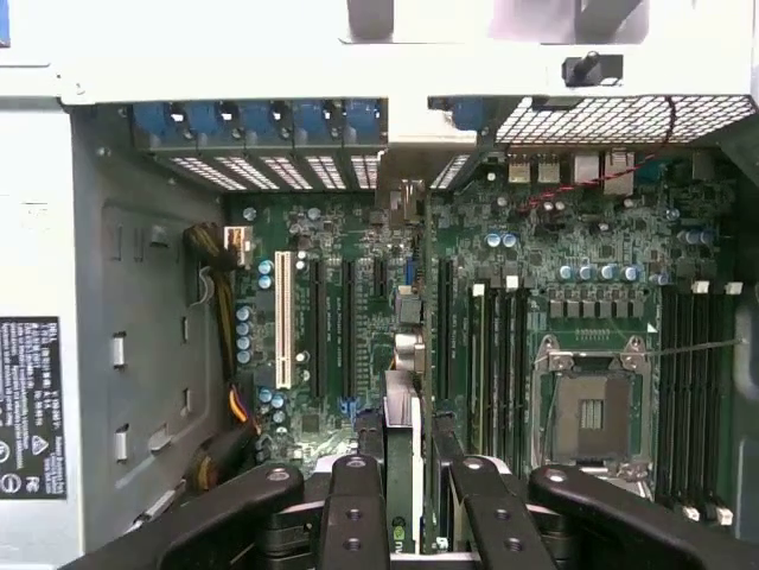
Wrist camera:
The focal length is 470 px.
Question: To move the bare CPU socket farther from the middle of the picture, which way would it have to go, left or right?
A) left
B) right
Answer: B

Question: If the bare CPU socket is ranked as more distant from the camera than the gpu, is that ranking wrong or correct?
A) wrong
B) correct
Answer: B

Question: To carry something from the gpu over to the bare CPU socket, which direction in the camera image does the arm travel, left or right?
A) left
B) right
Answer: B

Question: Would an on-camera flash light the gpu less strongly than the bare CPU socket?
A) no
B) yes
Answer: A

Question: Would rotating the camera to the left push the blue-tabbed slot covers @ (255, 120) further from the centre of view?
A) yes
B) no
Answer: B

